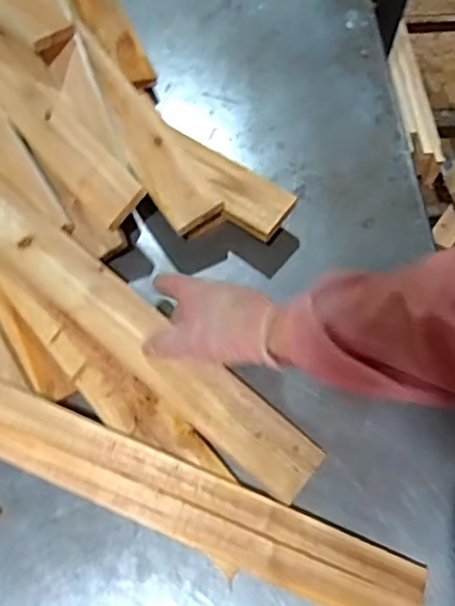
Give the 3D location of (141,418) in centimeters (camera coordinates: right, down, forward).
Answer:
(-8.0, 10.7, 55.2)

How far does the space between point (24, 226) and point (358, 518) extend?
1.397 ft

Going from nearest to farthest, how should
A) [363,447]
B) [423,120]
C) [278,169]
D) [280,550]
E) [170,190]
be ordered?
[280,550] → [363,447] → [170,190] → [278,169] → [423,120]

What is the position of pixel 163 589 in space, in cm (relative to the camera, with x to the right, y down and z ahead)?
(-5.6, 24.7, 52.4)

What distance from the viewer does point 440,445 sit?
0.563m

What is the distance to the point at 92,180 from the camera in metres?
0.621

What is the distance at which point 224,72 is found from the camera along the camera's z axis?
76.2 cm

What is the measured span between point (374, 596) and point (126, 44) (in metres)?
0.670

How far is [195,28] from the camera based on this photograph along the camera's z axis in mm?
797

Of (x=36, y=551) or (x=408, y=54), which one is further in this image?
(x=408, y=54)

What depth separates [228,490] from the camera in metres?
0.520

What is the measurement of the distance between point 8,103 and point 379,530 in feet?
1.963

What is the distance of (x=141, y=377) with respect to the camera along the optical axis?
22.04 inches

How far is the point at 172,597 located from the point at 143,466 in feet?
0.375

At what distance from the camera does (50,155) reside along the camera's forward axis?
25.34 inches

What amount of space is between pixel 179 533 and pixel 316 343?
0.665 ft

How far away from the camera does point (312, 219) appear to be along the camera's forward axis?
668 millimetres

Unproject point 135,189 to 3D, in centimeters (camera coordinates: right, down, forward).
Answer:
(-9.6, -11.8, 60.1)

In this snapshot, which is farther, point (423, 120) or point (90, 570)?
point (423, 120)

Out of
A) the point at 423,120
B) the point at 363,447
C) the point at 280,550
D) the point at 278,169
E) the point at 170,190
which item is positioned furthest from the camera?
the point at 423,120

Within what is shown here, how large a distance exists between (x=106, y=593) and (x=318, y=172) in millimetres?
492

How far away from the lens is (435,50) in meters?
1.704

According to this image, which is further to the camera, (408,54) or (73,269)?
(408,54)
